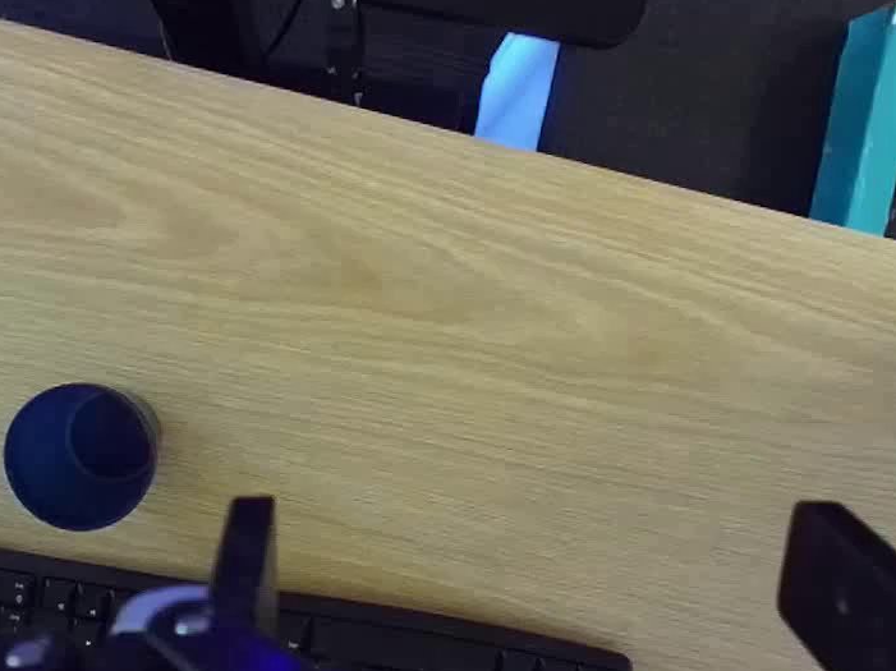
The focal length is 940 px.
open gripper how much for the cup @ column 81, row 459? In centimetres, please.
8.6 cm.
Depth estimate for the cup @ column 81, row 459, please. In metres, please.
0.540 m.
